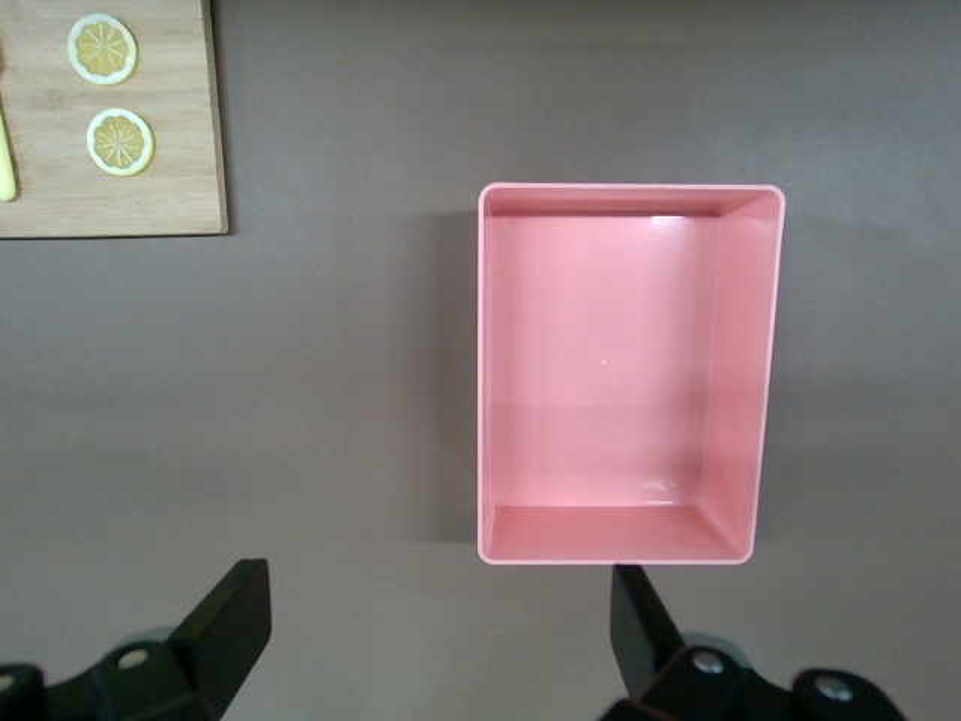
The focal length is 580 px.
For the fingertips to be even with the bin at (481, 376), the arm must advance 31.7cm.
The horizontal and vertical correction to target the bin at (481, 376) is 1.1cm to the right and 1.2cm up.
